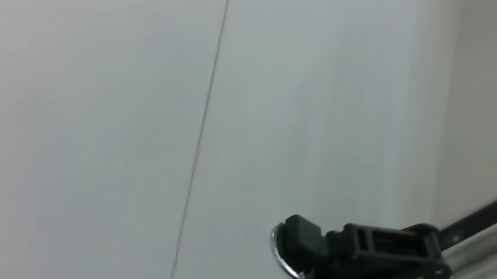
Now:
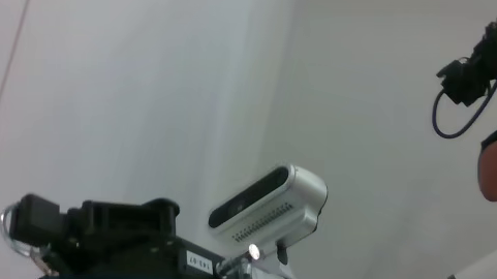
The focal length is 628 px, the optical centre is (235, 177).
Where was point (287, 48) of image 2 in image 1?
[453, 85]
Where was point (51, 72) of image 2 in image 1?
[233, 142]
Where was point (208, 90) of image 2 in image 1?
[377, 139]
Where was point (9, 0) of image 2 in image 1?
[195, 83]
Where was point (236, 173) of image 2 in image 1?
[413, 219]
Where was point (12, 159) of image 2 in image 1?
[207, 226]
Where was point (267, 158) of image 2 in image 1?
[444, 201]
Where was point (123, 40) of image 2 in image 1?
[293, 103]
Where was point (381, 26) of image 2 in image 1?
out of view
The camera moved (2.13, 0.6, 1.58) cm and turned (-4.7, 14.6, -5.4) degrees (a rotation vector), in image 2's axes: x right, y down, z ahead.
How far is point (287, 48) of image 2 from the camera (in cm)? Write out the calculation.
In image 1: (453, 85)
Lens distortion: small
Without the rotation = (453, 85) rotated by (4.7, -14.6, 5.4) degrees = (296, 51)
Disparity in x = 296 − 287 = 9 px, too small to triangulate
Depth by eye ≈ 158.0 cm
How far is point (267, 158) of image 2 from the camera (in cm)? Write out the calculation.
In image 1: (444, 201)
Lens distortion: small
Without the rotation = (444, 201) rotated by (4.7, -14.6, 5.4) degrees = (276, 161)
Disparity in x = 276 − 267 = 9 px, too small to triangulate
Depth by eye ≈ 154.7 cm
